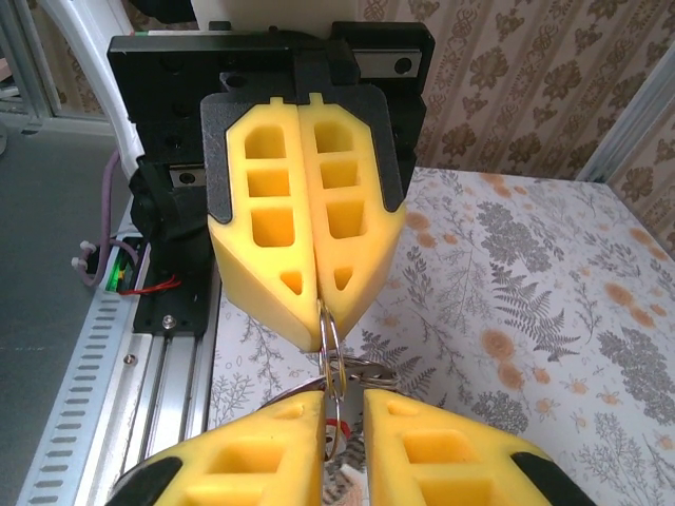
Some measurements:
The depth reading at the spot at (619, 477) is 39.9 cm.
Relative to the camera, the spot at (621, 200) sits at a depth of 79.4 cm.
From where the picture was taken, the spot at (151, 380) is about 38.6 cm away.
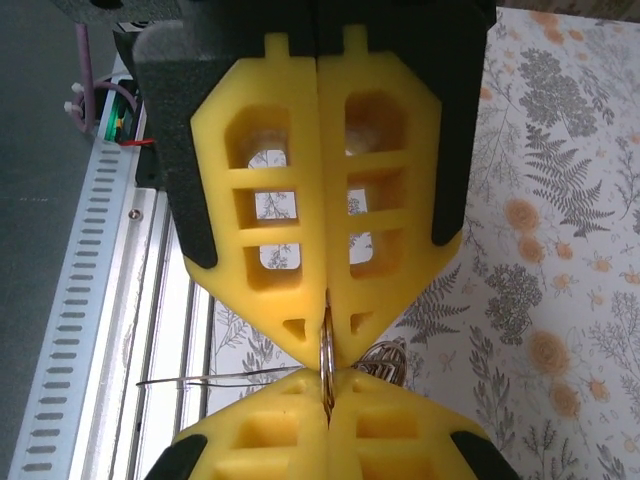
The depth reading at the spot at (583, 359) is 36.9 cm.
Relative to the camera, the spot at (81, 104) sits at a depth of 39.8 cm.
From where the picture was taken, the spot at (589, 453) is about 33.4 cm away.
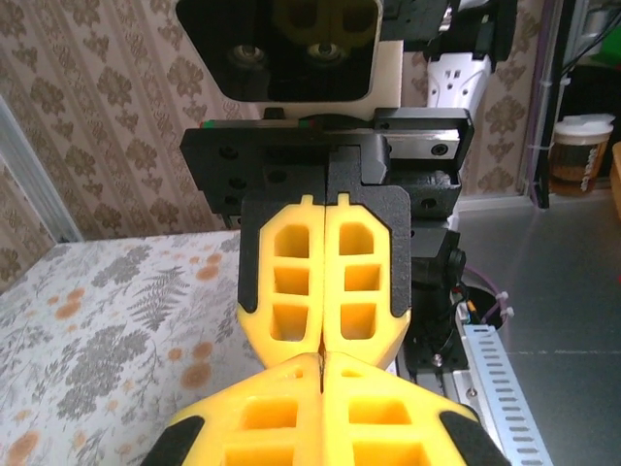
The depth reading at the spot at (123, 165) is 78.6 cm.
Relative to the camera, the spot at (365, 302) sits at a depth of 10.8 cm.
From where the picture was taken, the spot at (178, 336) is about 55.0 cm away.
